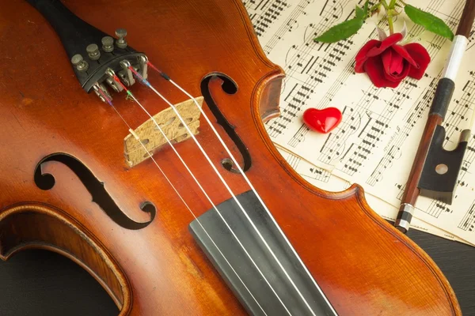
please estimate depth for the red rose
In millimetres, please. Roughly 546mm from the viewpoint.
Does pixel (x=309, y=106) appear closer to the camera than pixel (x=125, y=259) in this picture? Reply YES or NO. NO.
Which is closer to where the photo was taken from, the red heart or the violin bridge? The nearer one is the violin bridge.
Distance of the f-hole at (x=93, y=190) from the lens in millimetres? Somewhere near 444mm.
depth of pixel (x=216, y=31)
In millimetres, please. Looks like 501mm.
How far is pixel (x=379, y=185) from me, looking through this camera in millimetres? Looks like 529mm.
What's the spatial distance between the f-hole at (x=93, y=190) and the violin bridge at (x=167, y=128) in millimetres? Around 50mm.
What's the spatial distance between the red heart at (x=322, y=118) and the red rose at (x=392, y=61) in millimetres? 59mm or so.
